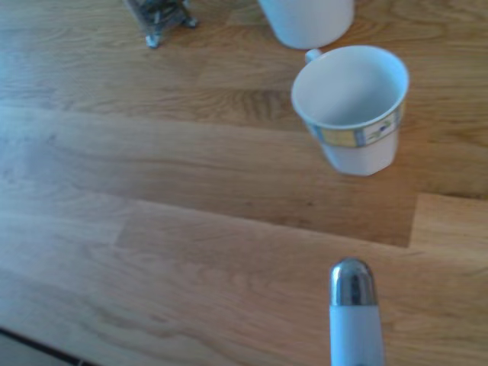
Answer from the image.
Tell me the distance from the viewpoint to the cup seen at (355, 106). It's 39.9 centimeters away.
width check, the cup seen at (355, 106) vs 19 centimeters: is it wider no
